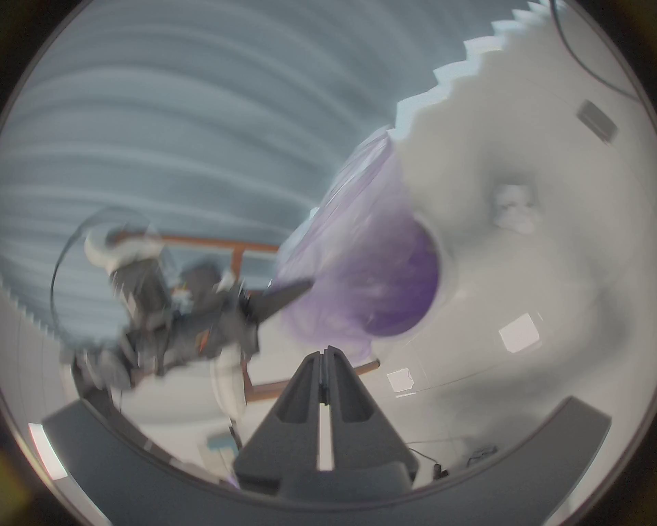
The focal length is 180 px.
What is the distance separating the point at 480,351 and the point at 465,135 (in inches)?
22.54

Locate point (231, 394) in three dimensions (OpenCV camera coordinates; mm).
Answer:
(-172, 233, 249)

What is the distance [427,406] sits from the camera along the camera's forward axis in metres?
0.37

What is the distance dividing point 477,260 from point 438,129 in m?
0.42

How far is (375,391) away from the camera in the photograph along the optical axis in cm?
50.6

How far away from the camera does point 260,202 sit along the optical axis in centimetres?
66.8

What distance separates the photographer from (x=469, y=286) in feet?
1.15

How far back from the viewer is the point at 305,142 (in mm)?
512

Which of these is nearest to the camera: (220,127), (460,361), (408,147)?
(460,361)

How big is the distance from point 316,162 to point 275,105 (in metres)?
0.28

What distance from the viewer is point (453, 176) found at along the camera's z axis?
390 mm

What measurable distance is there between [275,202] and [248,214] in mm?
125

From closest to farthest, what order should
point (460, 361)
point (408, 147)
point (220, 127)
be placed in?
point (460, 361), point (220, 127), point (408, 147)

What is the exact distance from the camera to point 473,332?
327 millimetres

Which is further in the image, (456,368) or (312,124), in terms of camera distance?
(312,124)

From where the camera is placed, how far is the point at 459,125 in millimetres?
363

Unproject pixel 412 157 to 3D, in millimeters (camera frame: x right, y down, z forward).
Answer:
(279, -351, 492)

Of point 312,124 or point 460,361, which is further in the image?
point 312,124

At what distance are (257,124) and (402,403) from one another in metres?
0.96

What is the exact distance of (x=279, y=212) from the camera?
72.5 cm

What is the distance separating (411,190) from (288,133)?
16.72 inches

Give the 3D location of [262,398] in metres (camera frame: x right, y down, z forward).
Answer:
(-0.132, 0.274, 0.297)
